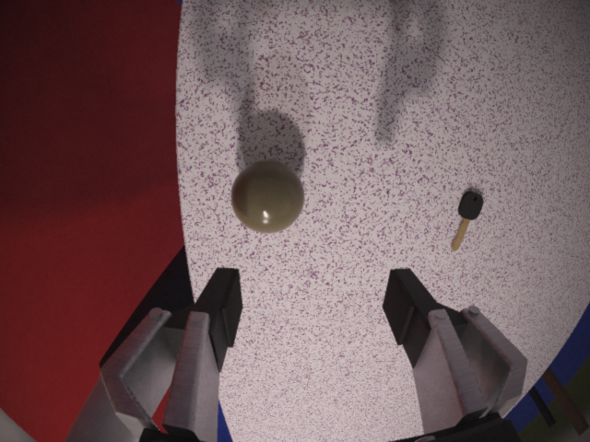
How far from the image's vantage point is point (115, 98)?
434 millimetres

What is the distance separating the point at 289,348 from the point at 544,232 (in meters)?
0.276

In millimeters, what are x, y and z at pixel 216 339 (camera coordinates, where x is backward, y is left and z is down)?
(-81, 26, 39)

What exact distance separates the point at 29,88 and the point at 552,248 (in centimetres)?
67.9

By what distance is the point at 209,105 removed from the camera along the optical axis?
0.156 meters

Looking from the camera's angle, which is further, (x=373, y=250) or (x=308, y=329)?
(x=308, y=329)

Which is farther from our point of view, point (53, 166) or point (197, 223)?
point (53, 166)

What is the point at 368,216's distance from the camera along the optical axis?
0.600 ft

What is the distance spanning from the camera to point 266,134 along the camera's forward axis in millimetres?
163

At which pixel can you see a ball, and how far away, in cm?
[267, 196], 13.5 cm

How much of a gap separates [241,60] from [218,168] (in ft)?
0.238

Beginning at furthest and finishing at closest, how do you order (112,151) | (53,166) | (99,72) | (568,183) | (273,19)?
(112,151), (99,72), (53,166), (568,183), (273,19)

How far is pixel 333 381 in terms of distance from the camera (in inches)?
9.94

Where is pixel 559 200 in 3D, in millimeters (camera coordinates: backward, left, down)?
(-175, -258, -20)

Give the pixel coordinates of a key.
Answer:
(467, 214)

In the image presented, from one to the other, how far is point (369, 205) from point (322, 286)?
72 millimetres

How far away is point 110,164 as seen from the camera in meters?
0.455

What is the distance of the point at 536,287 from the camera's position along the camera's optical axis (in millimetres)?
212

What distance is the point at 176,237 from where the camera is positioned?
0.831 meters
